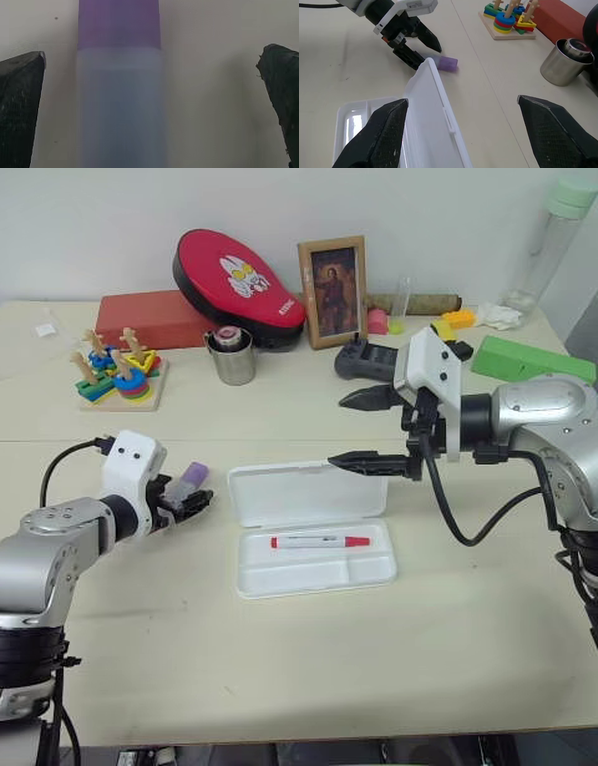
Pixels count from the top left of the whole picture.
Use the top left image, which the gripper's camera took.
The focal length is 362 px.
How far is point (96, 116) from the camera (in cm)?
9.9
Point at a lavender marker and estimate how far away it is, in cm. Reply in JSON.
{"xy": [117, 83], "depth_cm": 10.2}
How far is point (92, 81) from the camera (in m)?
0.103
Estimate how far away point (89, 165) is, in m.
0.094
